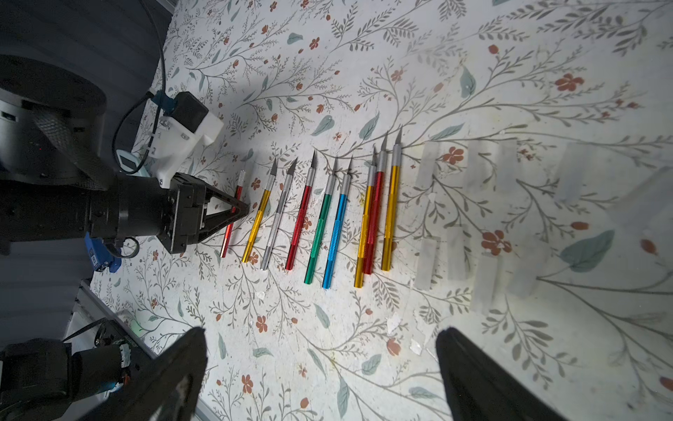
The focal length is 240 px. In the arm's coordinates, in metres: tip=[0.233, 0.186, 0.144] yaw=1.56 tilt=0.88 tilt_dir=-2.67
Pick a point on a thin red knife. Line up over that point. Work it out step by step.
Thin red knife: at (314, 161)
Spot straight below the gripper: (402, 310)
Offset right in the picture ≈ -0.091 m
Offset up in the picture ≈ 0.152 m
Picture right, in the arm's axes = (cos(yaw), sin(yaw)) = (cos(1.56), sin(1.56)) = (0.011, 1.000)
Picture up, in the arm's axes = (-sin(yaw), cos(yaw)) = (-1.000, 0.011)
Move = offset right × picture right + offset up × picture up = -0.091 × (0.011, 1.000) + 0.152 × (-1.000, 0.011) = (-0.153, -0.089) m
New position = tip + move = (0.233, 0.186) + (-0.153, -0.089) = (0.080, 0.097) m
Distance to move = √((-0.153)² + (-0.089)²) = 0.177 m
Lined up before the move (within 0.02 m)? 0.177 ≥ 0.02, so no
